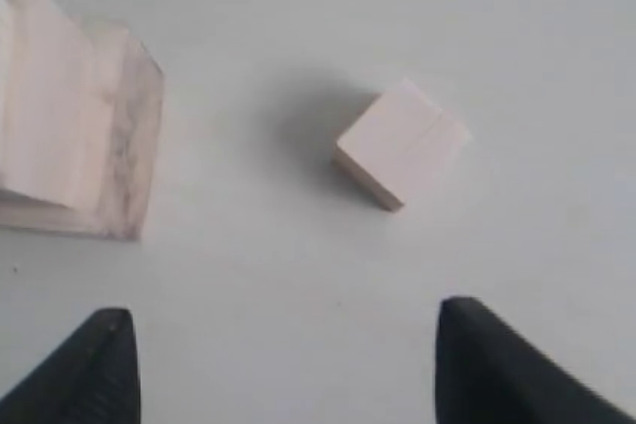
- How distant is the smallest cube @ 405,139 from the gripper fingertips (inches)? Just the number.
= 7.4
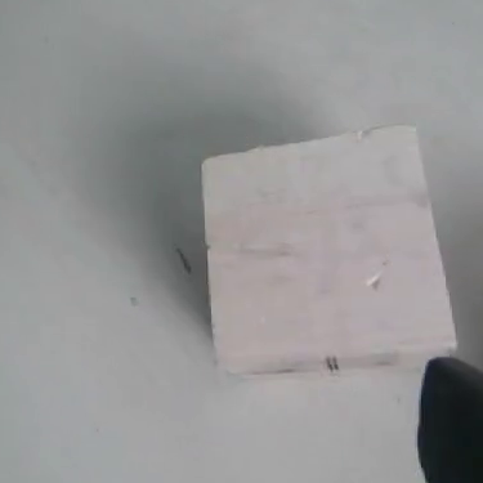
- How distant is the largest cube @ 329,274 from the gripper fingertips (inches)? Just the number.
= 4.5
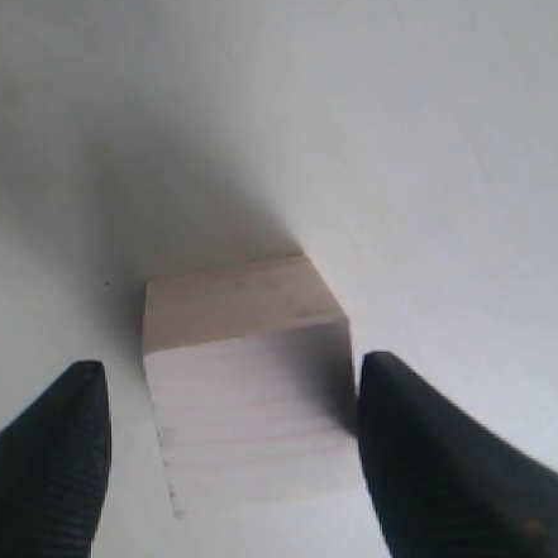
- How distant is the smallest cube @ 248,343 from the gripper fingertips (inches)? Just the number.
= 0.5
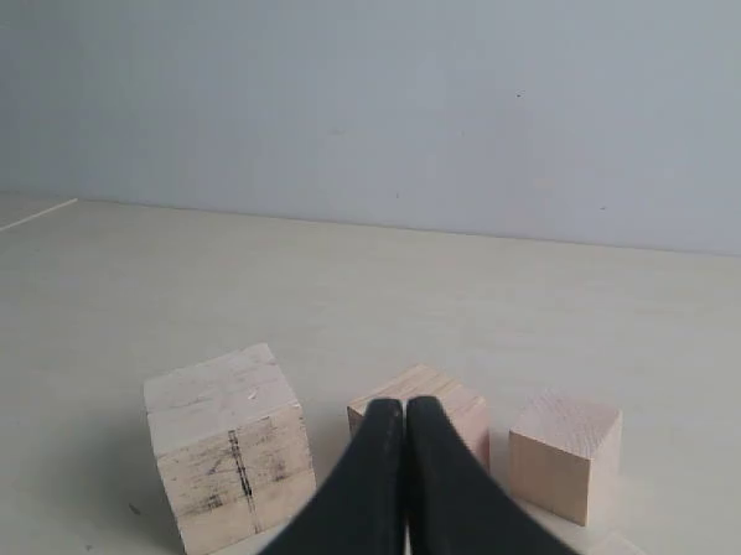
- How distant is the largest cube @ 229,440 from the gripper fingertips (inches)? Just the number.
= 9.2
